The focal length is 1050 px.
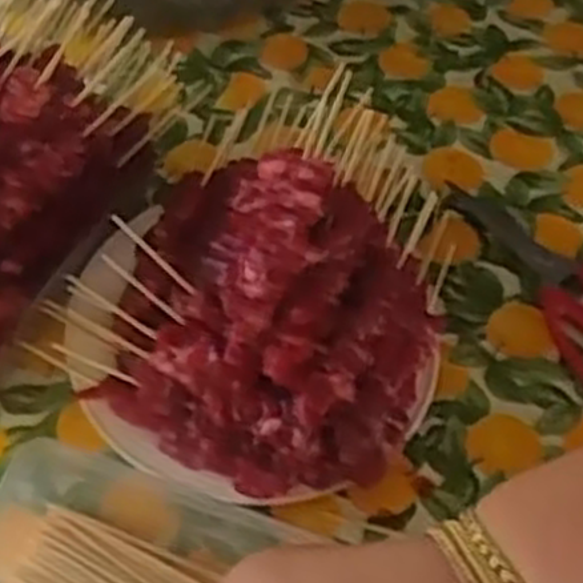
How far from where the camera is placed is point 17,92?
71.1cm

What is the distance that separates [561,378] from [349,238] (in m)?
0.19

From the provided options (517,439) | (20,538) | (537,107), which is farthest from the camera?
(537,107)

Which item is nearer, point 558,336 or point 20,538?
point 20,538

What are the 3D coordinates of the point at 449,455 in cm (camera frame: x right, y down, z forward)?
(9.9, 10.4, 73.4)

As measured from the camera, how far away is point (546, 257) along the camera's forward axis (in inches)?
32.73

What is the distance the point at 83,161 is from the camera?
2.401 feet

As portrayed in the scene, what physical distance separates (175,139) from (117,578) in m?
0.39

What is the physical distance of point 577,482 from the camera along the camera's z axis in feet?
1.29

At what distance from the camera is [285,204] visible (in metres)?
0.69

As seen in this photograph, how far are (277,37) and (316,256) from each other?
36.5 centimetres

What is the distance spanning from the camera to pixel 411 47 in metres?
0.97

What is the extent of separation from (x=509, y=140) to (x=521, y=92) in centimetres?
6.0

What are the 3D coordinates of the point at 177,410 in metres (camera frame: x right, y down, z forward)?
(-0.073, 0.075, 0.683)

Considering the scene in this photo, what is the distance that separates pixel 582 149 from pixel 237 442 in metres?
0.42

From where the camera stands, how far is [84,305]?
717mm

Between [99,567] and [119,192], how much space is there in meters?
0.27

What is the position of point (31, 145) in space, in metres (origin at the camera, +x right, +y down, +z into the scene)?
(-0.182, -0.101, 0.715)

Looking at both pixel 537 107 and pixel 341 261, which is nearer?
pixel 341 261

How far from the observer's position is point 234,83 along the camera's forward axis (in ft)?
3.04

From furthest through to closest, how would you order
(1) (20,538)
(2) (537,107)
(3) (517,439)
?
1. (2) (537,107)
2. (3) (517,439)
3. (1) (20,538)

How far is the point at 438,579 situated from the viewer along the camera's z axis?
15.48 inches
